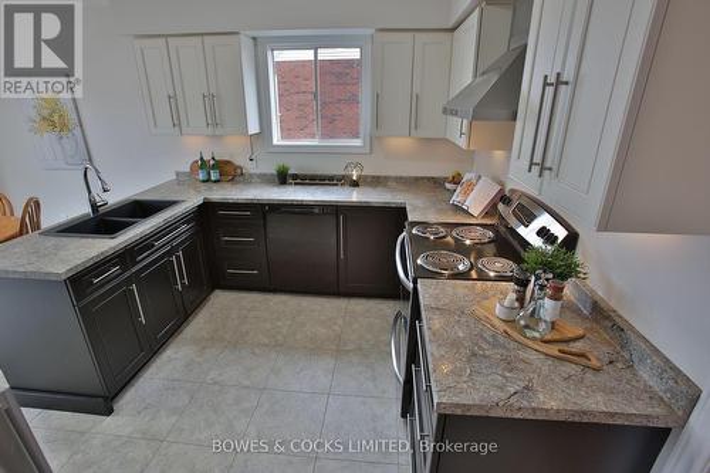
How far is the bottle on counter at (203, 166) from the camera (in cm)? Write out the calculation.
Edge pixels: (201, 151), (202, 182)
Real span ~ 29.1 cm
Span in the image = sqrt((202 - 201)**2 + (182 - 151)**2) = 31 px
Focal length ~ 340 px
Distance = focal length * real span / span in the image = 340 * 29.1 / 31 = 319.2 cm
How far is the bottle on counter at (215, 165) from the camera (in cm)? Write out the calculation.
Edge pixels: (212, 152), (214, 182)
Real span ~ 28.3 cm
Span in the image = sqrt((214 - 212)**2 + (182 - 152)**2) = 30 px
Distance = focal length * real span / span in the image = 340 * 28.3 / 30 = 320.7 cm
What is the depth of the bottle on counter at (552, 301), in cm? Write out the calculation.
Edge pixels: (557, 280), (549, 323)
Real span ~ 15.1 cm
Span in the image = sqrt((557 - 549)**2 + (323 - 280)**2) = 44 px
Distance = focal length * real span / span in the image = 340 * 15.1 / 44 = 116.7 cm
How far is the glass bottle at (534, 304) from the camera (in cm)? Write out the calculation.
Edge pixels: (538, 270), (539, 339)
Real span ~ 24.4 cm
Span in the image = sqrt((539 - 538)**2 + (339 - 270)**2) = 69 px
Distance = focal length * real span / span in the image = 340 * 24.4 / 69 = 120.2 cm
